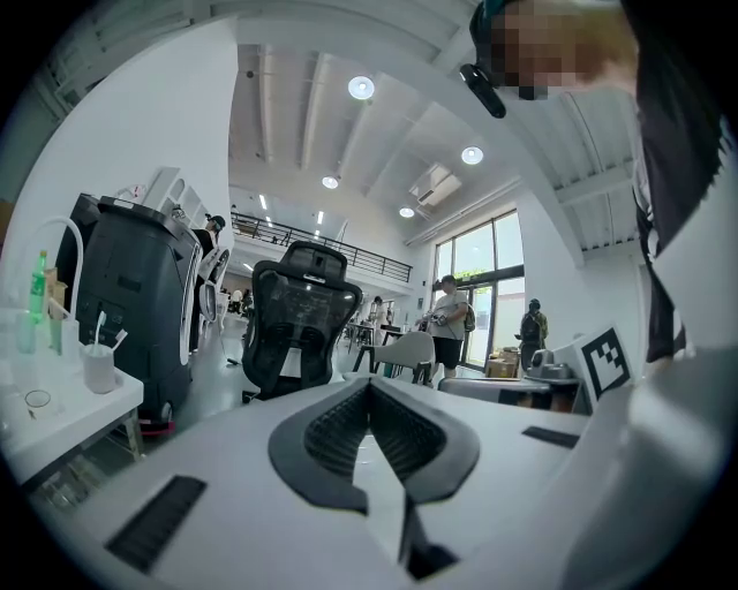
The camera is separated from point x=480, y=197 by 157.8 in.
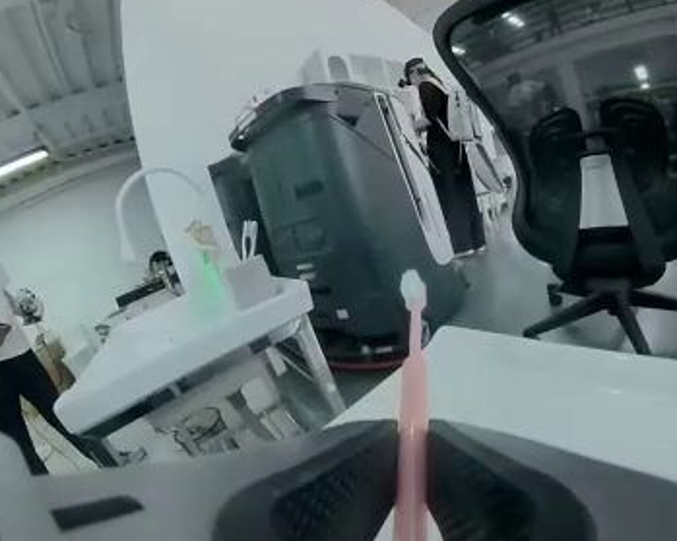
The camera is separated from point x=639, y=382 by 4.2 in.
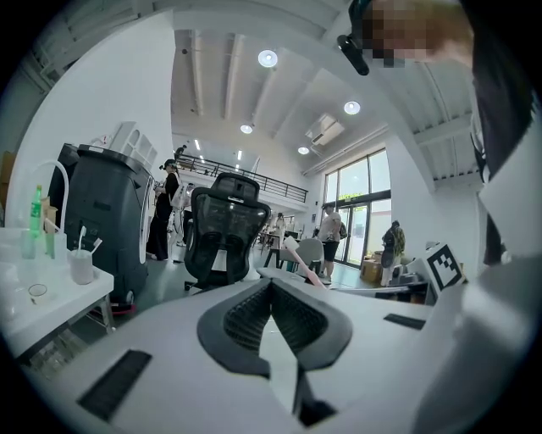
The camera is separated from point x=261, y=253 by 166.9 in.
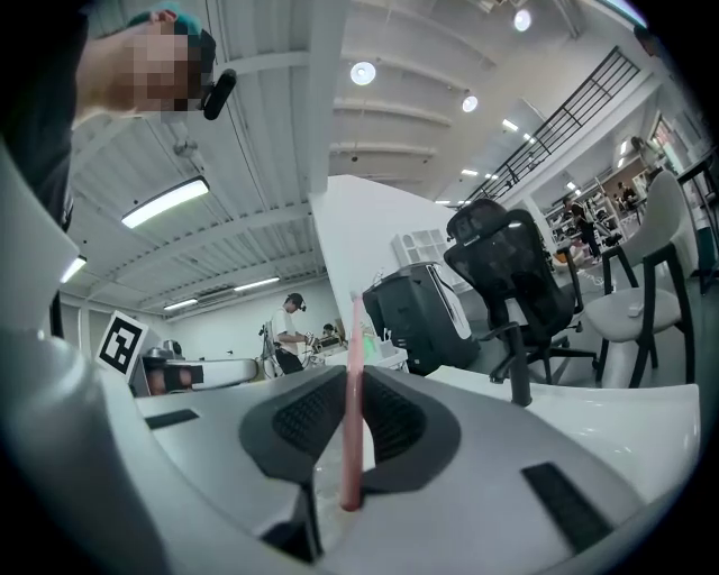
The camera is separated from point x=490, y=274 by 30.3 in.
